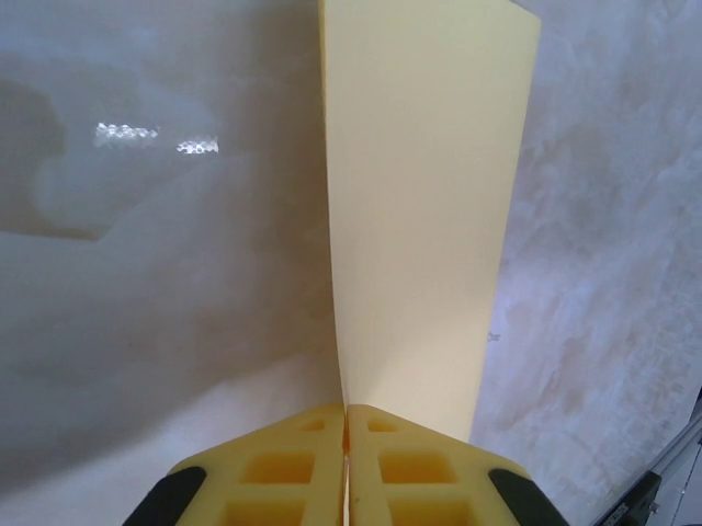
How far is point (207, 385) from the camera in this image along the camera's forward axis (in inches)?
3.83

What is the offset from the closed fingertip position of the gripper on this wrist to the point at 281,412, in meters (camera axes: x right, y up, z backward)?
(-0.017, -0.004, -0.019)

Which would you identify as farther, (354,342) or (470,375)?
(470,375)

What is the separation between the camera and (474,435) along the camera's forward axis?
0.598ft

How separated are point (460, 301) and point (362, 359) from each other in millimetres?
42

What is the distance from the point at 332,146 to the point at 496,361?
120mm

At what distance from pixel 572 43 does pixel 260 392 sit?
0.491 ft

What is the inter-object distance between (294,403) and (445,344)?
0.058m

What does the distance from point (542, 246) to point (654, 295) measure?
0.536 feet

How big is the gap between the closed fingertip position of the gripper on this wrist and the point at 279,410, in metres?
0.026

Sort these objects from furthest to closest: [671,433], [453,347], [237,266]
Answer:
[671,433] > [453,347] > [237,266]

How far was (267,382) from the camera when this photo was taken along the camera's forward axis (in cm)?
10.7

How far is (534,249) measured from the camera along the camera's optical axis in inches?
6.61

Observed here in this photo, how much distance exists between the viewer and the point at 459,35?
0.111m

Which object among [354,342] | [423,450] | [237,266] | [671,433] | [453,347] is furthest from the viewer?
[671,433]

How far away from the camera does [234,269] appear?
3.66 inches

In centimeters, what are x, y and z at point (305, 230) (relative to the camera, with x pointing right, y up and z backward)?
(-0.9, 0.8, -10.1)

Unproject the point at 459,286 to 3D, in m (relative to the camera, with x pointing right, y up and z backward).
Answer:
(0.038, -0.007, -0.142)

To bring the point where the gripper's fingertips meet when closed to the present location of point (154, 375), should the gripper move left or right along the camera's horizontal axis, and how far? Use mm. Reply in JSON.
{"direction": "left", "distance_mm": 40}

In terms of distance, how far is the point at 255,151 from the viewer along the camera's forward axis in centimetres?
8.8

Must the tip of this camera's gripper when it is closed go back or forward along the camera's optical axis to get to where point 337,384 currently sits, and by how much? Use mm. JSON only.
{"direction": "forward", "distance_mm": 28}

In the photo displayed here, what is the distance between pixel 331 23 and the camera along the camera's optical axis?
9.0 cm

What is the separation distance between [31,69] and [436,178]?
0.093m

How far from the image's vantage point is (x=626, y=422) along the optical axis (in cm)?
32.4

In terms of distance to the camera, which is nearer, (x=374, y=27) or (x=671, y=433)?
(x=374, y=27)

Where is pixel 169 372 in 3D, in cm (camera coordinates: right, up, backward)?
(-3.7, -2.2, -9.1)

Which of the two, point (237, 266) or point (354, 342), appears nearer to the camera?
point (237, 266)
